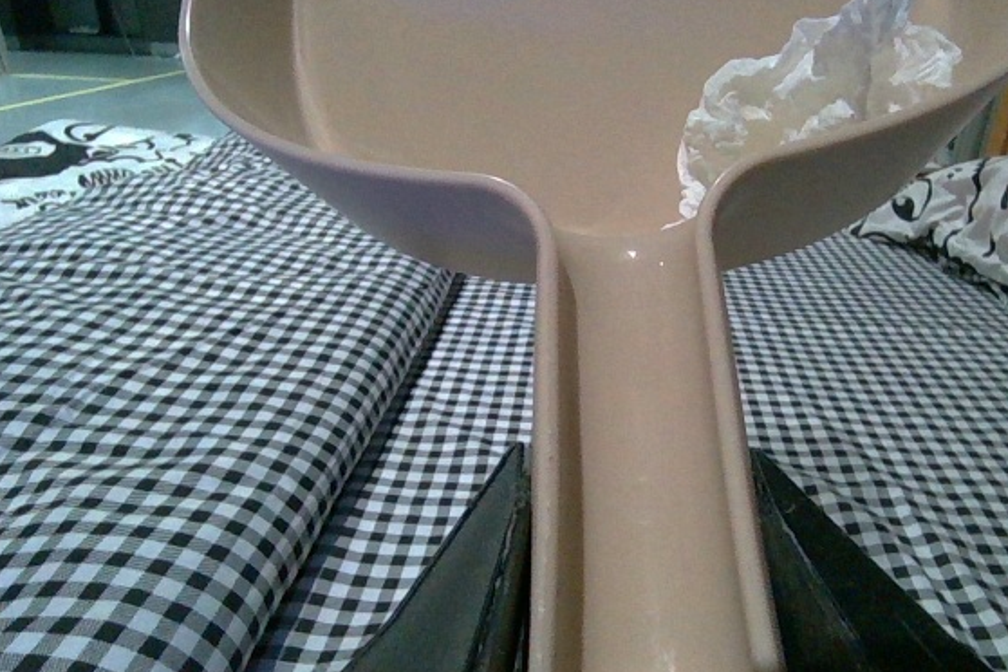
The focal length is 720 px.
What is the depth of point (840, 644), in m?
0.07
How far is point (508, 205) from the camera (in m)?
0.11
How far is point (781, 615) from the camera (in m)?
0.08
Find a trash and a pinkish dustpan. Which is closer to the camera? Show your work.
Trash: pixel (808, 73), depth ≈ 17.4 cm
Pinkish dustpan: pixel (535, 93), depth ≈ 19.6 cm
Comparison: 17.4 < 19.6
Closer: trash
